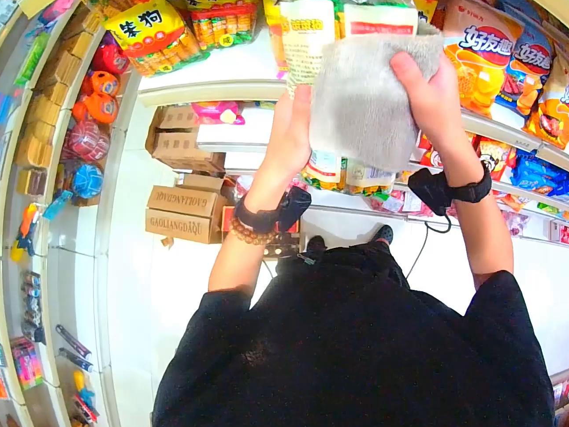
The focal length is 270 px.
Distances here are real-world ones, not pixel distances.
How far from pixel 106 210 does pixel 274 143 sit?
176.8 cm

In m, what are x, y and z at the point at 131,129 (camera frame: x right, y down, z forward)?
(-1.105, -0.634, 1.696)

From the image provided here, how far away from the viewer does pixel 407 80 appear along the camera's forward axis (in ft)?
0.69

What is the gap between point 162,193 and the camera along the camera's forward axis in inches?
50.80

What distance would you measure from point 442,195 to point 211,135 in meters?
0.71

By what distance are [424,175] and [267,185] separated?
20.0 centimetres

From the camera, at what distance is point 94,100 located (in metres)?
1.30

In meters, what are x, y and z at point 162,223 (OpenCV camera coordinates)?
(-0.615, 0.043, 1.274)

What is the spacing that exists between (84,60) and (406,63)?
71.78 inches

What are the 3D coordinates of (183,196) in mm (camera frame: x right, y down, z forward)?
(-497, -91, 1283)

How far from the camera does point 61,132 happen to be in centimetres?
115.5

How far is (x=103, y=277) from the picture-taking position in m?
1.55

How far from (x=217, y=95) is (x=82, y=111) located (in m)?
1.42

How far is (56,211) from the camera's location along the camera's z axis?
110.5 cm

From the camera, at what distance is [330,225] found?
5.017 ft

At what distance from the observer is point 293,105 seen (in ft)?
0.87

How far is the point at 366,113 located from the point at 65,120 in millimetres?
1717

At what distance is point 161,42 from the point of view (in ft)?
1.21
